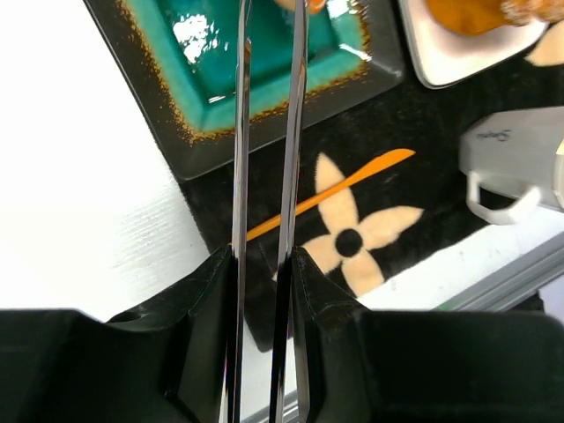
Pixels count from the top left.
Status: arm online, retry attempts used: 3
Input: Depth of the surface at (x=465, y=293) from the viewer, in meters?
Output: approximately 0.412 m
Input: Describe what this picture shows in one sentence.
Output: A gripper with two long metal fingers reaches over a dark mat with a flower design, where there is a teal and black dish, an orange stick-like object, a white dish holding something orange, and a grey mug on its side.
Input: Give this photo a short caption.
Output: Gripper above dishes on a flower-patterned mat
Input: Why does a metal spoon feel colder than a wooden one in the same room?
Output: Metal conducts heat away from your hand faster than wood does.
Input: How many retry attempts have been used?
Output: 3 attempts
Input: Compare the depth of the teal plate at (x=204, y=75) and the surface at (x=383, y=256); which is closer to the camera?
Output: the teal plate at (x=204, y=75)
